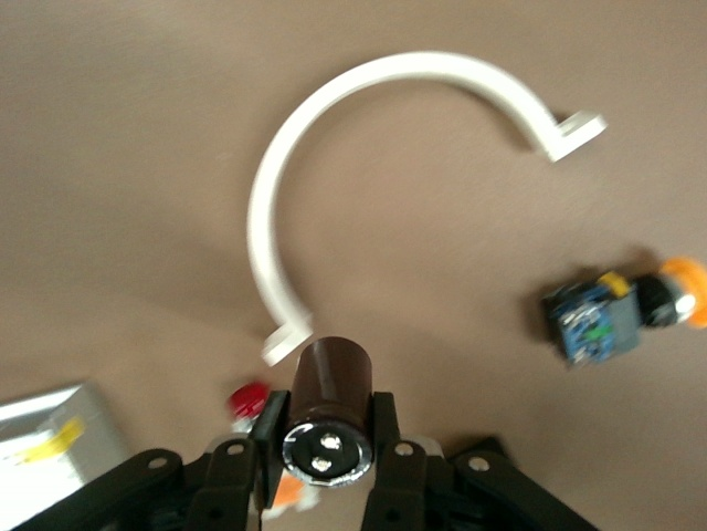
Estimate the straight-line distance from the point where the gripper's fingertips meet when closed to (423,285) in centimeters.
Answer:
10.1

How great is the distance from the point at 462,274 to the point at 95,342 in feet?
0.680

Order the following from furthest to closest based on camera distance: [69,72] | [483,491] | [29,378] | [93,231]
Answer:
[29,378], [93,231], [69,72], [483,491]

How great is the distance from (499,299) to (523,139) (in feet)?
0.283

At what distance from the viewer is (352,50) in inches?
7.90

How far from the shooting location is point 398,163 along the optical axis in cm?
21.7

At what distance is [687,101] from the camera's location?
0.215m

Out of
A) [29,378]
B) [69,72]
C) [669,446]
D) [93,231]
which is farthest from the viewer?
[669,446]

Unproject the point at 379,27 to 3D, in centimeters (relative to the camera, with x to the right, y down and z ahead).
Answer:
(1.0, -11.3, 19.8)

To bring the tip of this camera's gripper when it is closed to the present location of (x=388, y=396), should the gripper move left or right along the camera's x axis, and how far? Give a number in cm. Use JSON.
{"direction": "right", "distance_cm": 2.2}

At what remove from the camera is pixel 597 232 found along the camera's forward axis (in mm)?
233

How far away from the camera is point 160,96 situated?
7.98 inches

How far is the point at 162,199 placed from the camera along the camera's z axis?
0.711 ft

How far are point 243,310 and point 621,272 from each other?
0.701ft

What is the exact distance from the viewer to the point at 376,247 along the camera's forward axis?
0.229 m

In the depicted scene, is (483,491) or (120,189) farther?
(120,189)

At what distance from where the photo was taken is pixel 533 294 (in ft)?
0.794

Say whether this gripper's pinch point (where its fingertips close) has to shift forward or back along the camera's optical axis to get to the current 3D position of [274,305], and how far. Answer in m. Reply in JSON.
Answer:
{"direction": "forward", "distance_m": 0.049}

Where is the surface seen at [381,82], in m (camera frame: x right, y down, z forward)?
(0.012, -0.090, 0.205)

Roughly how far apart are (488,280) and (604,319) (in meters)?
0.062

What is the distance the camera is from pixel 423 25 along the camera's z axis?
0.199 metres

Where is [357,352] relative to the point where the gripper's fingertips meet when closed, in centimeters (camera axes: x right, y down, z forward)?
(1.0, -3.0, 0.5)

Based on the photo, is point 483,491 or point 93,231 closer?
point 483,491

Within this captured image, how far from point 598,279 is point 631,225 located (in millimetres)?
34

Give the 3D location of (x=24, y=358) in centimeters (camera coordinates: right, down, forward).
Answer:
(-18.6, 5.0, 23.8)

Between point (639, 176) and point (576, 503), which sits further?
point (576, 503)

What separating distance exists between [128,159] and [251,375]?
5.19 inches
